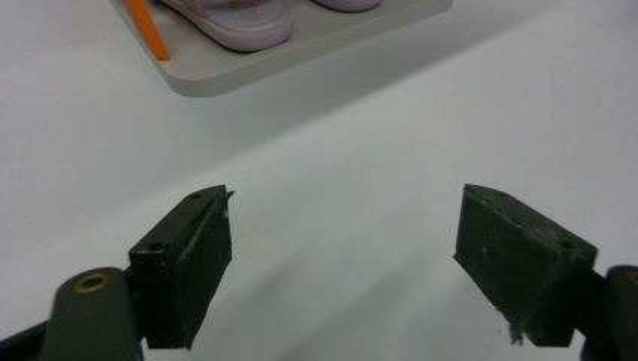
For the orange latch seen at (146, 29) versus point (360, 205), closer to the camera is point (360, 205).
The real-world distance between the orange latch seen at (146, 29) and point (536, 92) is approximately nine inches.
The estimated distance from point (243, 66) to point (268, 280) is five inches.
